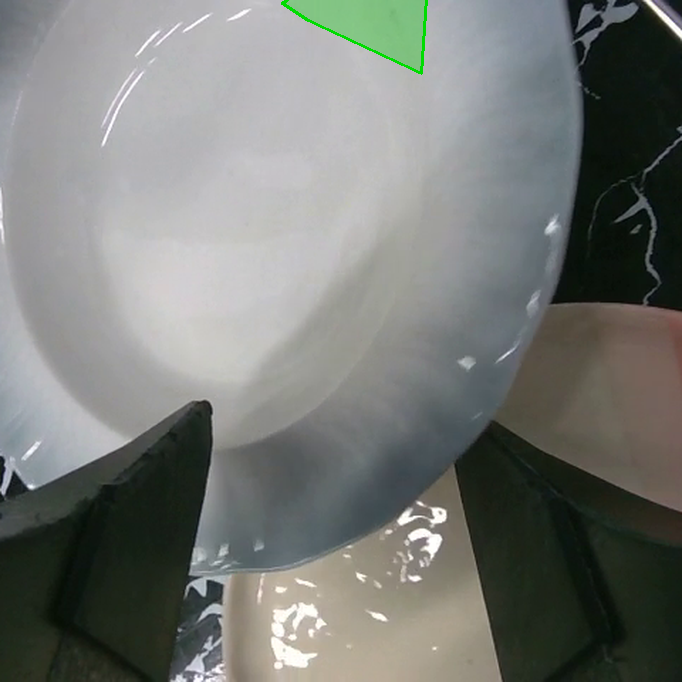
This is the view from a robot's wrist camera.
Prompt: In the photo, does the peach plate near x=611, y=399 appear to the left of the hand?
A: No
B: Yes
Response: A

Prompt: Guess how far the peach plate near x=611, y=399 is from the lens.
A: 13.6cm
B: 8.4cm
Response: A

